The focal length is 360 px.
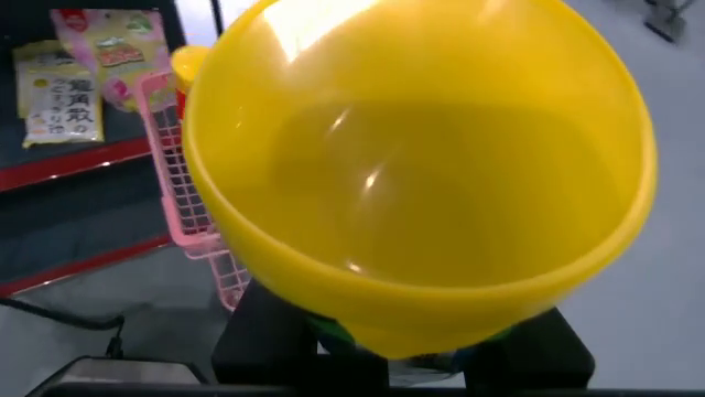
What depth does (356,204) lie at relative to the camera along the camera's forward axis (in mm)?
115

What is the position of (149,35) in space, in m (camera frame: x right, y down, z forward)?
(-0.359, -0.298, 0.640)

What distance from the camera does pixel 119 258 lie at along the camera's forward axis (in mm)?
1048

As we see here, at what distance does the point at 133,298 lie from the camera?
1.057 meters

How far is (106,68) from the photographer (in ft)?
2.183

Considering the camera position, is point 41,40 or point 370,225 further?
point 41,40

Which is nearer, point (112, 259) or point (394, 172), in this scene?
point (394, 172)

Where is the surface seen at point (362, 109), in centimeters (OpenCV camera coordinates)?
(0.4, -3.0, 11.6)

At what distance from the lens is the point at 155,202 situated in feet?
3.498

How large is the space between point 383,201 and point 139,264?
1183mm

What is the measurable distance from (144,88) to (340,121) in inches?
22.38

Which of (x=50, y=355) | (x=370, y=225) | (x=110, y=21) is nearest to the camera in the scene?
(x=370, y=225)

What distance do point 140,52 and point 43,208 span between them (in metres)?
0.657

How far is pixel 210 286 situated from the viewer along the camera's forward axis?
3.640 ft

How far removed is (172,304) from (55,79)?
0.659m

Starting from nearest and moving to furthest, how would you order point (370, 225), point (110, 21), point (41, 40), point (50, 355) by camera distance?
point (370, 225) → point (110, 21) → point (41, 40) → point (50, 355)

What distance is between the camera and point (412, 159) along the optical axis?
11.8 centimetres

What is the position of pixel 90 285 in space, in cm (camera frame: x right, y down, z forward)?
(-74.9, 24.0, 104.0)

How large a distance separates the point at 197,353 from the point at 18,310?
1.606 ft

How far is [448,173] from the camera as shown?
0.376 ft

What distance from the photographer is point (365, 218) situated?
11.4cm

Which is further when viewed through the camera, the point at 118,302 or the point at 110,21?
the point at 118,302

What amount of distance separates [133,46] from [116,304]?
2.480 feet
